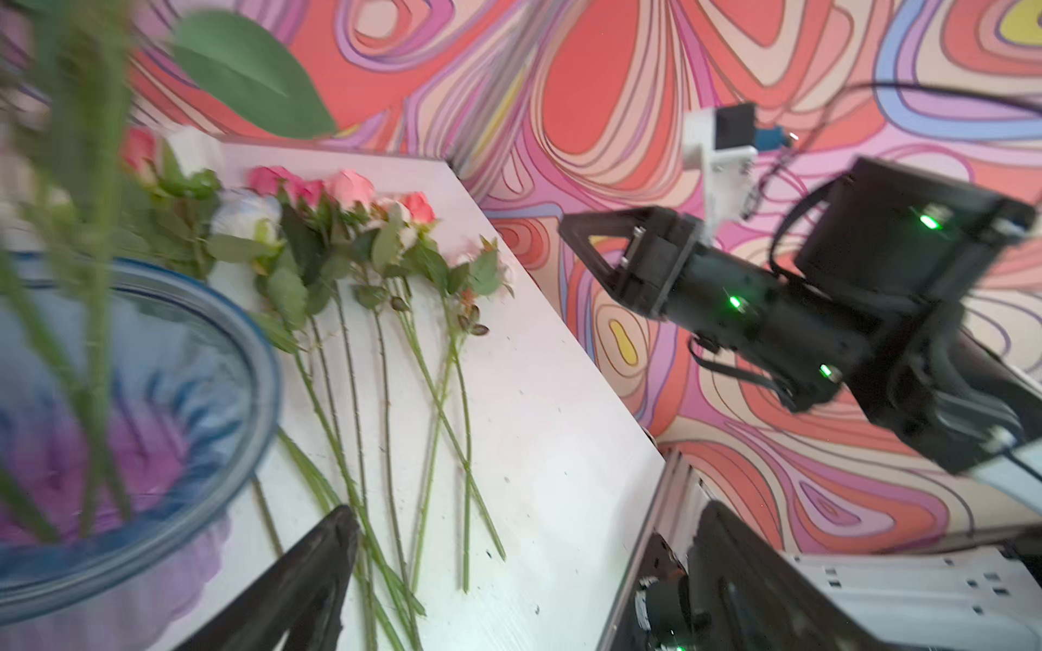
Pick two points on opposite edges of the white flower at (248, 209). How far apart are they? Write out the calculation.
Actual size ≈ 4.3 cm
Opposite edges: (243, 238), (252, 193)
Apparent size = √((252 - 243)² + (238 - 193)²) = 46 px
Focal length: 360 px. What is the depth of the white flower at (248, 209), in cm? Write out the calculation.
Distance = focal length × actual size / apparent size = 360 × 4.3 / 46 = 33.7 cm
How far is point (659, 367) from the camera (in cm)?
69.0
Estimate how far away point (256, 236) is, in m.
0.357
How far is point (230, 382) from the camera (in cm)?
14.0
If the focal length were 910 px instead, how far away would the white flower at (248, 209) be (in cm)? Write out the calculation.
Distance = focal length × actual size / apparent size = 910 × 4.3 / 46 = 85.1 cm
